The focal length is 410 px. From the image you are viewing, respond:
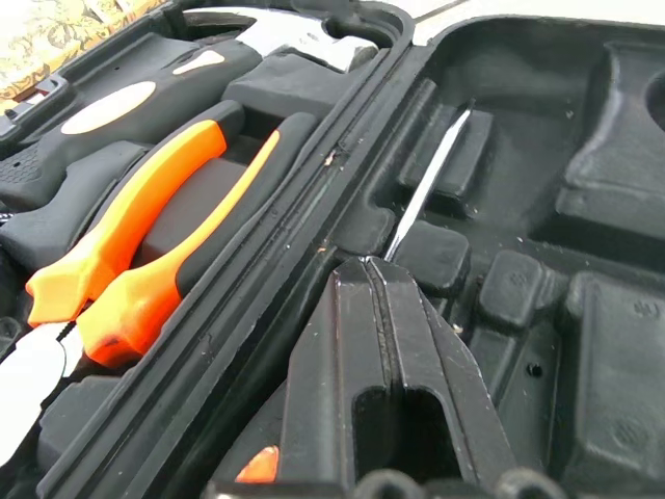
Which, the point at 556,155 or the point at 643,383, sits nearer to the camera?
the point at 643,383

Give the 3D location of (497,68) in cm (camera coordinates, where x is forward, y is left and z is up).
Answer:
(16.7, -6.8, 7.6)

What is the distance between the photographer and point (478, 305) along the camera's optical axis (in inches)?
3.86

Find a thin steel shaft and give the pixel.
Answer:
(423, 189)

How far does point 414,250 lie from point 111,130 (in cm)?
11.9

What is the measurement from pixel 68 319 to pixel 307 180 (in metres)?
0.074

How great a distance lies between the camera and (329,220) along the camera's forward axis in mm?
114

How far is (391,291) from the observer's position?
8.0cm

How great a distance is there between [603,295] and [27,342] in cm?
14.0

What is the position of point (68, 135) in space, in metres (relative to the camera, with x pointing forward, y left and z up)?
(0.147, 0.096, 0.043)

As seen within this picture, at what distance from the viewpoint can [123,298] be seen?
0.338ft

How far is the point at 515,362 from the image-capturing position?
0.097 metres

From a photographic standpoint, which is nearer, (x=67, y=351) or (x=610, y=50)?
(x=67, y=351)

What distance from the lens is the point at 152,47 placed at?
19.4cm

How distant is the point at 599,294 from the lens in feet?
0.310

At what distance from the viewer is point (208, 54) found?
0.577 ft

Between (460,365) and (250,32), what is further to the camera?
(250,32)

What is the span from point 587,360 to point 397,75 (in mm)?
113
